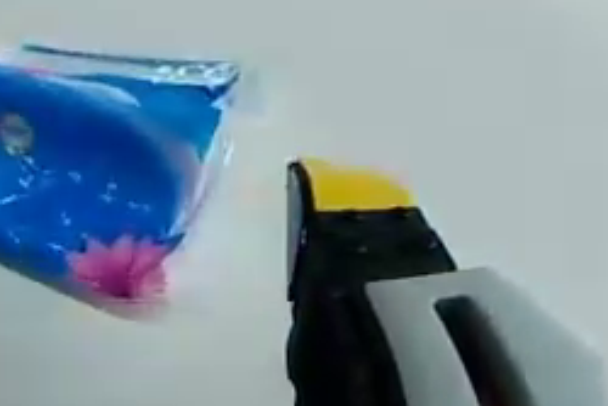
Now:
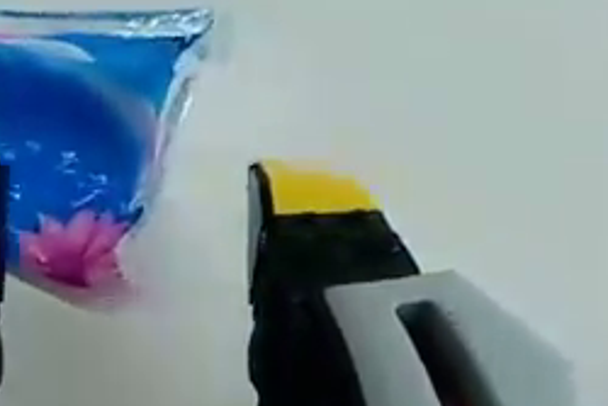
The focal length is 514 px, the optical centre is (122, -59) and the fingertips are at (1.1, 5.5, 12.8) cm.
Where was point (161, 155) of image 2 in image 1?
[204, 192]
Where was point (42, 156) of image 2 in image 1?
[85, 186]
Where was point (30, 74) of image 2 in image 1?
[80, 113]
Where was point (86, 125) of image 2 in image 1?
[127, 160]
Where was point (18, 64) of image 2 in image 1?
[69, 103]
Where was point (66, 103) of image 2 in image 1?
[110, 140]
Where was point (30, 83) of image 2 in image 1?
[78, 121]
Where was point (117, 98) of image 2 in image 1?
[160, 139]
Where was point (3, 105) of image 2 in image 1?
[48, 138]
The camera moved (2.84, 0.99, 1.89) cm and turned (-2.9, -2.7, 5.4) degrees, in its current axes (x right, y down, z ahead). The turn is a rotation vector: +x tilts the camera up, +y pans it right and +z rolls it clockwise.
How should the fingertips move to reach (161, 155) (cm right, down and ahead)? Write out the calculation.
Same point in image 1: (204, 192)
Lens distortion: too large to triangulate
Depth ≈ 14.3 cm
Right of the camera ≈ 1.2 cm
Down from the camera ≈ 6.4 cm
From the fingertips = (right, down, depth) - fingertips = (1.2, 6.4, 14.3) - (1.1, 5.5, 12.8) = (0.1, 0.9, 1.5) cm
Would the fingertips close on that exact spot? no
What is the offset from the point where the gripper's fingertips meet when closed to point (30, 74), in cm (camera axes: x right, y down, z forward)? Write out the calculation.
Same point in image 1: (80, 113)
Lens distortion: small
Corrected for the turn = (80, 113) rotated by (2.9, 2.7, -5.4) degrees = (120, 86)
Parallax in x = 120 - 30 = 90 px
Pixels from centre = 120 - 122 = -2 px
Depth = (focal length × move right - pixels from centre × move ahead) / parallax = (514 × 2.84 - (-2) × 1.89) / 90 = (1459.76 - (-3.78)) / 90 = 1463.54 / 90 = 16.3 cm
Right of the camera = (x - centre x) × depth / focal length = (30 - 122) × 16.3 / 514 = -2.9 cm
Down from the camera = (y - centre y) × depth / focal length = (74 - (-59)) × 16.3 / 514 = 4.2 cm
From the fingertips = (right, down, depth) - fingertips = (-2.9, 4.2, 16.3) - (1.1, 5.5, 12.8) = (-4.0, -1.3, 3.5) cm
Would the fingertips close on that exact spot? no
